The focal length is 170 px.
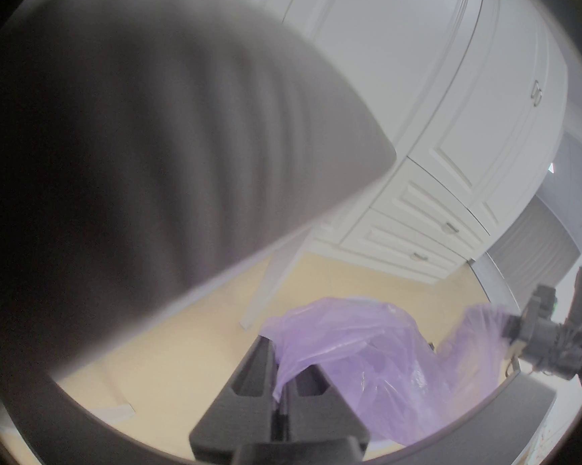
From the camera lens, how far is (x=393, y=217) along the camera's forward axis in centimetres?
53.5

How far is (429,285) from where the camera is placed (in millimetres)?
873

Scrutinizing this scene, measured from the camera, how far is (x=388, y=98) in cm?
30.6

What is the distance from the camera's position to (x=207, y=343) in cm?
31.0

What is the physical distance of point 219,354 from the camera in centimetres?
30.5

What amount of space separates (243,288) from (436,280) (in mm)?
1088

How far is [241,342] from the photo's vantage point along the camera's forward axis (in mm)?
343

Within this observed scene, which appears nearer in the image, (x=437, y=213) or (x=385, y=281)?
(x=437, y=213)

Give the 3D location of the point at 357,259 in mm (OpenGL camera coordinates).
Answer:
(271, -107, -684)

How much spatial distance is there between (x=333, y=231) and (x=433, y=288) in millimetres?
869

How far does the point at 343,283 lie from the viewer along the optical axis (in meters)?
0.611

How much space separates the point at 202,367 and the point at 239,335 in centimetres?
11.0

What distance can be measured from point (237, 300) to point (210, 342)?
0.412 ft

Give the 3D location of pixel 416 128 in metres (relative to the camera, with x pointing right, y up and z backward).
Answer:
(0.318, 0.260, -0.345)

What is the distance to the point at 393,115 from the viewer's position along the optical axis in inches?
13.07

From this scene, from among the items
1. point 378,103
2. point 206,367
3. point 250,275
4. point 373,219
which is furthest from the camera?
point 373,219

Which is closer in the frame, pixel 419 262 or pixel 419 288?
pixel 419 262

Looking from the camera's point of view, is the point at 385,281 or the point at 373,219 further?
the point at 385,281

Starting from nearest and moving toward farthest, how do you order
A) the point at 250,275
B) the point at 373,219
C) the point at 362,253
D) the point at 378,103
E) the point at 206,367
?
1. the point at 206,367
2. the point at 378,103
3. the point at 250,275
4. the point at 373,219
5. the point at 362,253

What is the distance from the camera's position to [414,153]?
1.272ft

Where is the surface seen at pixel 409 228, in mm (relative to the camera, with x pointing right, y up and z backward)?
(430, 18, -564)

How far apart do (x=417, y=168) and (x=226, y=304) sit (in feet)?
2.056

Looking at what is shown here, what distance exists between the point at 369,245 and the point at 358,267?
131 millimetres
